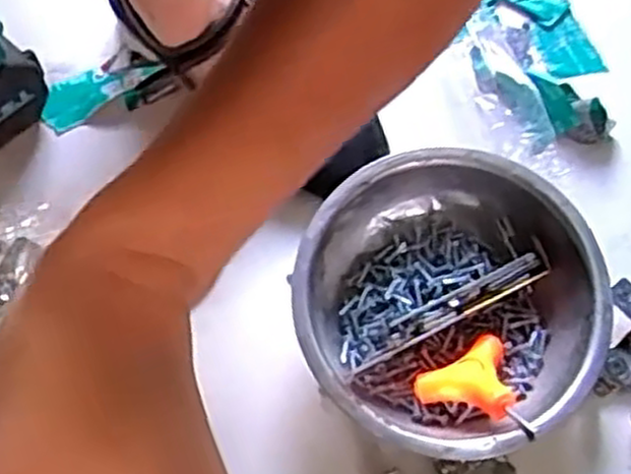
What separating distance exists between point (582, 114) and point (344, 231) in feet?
0.621

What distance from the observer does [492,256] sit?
1.717 feet

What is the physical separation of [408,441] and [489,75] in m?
0.269

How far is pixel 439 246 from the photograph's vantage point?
20.84 inches

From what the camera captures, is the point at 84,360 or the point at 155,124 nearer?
the point at 84,360

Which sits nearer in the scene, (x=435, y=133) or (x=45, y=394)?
(x=45, y=394)

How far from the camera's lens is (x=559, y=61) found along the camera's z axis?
1.981 ft

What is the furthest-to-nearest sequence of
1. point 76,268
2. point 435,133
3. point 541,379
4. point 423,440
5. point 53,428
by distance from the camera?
point 435,133
point 541,379
point 423,440
point 76,268
point 53,428

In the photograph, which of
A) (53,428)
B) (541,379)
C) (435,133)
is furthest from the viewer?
(435,133)

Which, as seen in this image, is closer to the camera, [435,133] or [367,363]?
[367,363]

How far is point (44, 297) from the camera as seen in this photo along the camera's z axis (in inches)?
7.89

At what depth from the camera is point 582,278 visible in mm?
483

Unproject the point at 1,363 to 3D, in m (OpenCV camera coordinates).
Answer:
(-0.074, 0.030, 0.194)

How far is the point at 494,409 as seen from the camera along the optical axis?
0.459 meters

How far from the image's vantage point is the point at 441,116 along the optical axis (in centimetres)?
58.3

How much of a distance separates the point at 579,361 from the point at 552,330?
0.030m

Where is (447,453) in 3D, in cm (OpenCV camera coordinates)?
(7.1, 11.6, 43.7)

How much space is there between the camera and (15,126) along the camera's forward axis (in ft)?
1.911

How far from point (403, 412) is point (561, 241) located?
0.469 feet

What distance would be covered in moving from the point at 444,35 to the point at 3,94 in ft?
1.195

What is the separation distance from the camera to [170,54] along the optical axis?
54.0cm

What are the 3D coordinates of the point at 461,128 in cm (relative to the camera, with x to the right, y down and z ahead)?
(10.5, -7.7, 57.2)

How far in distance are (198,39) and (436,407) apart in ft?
0.908
